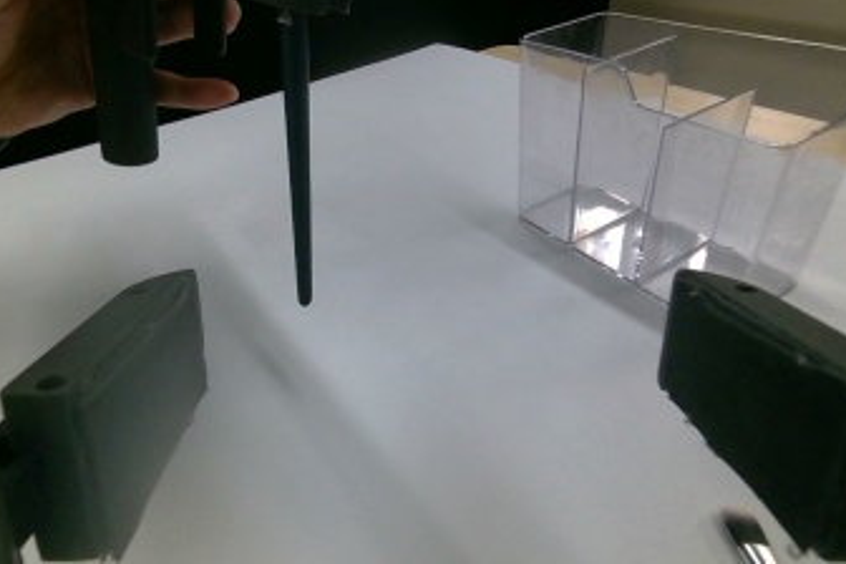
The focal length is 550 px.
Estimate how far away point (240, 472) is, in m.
0.202
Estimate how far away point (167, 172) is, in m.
0.430
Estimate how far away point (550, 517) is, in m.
0.173
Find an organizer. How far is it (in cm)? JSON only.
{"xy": [691, 122], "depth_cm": 19.6}
